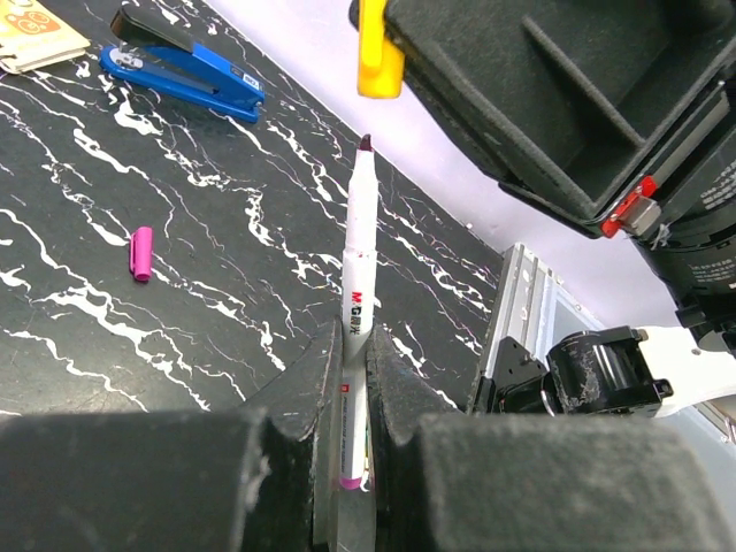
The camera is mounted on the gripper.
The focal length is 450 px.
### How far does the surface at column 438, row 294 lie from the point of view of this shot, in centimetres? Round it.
Approximately 51 centimetres.

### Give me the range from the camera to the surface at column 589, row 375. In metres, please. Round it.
I'd say 0.37 metres.

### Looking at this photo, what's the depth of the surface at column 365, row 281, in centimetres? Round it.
13 centimetres or so.

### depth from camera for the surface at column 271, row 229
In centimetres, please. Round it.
The camera is 42 centimetres from the surface at column 271, row 229.

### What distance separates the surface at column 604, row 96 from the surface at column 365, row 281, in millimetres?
Approximately 86 millimetres.

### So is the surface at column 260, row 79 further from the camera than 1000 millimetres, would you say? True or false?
False

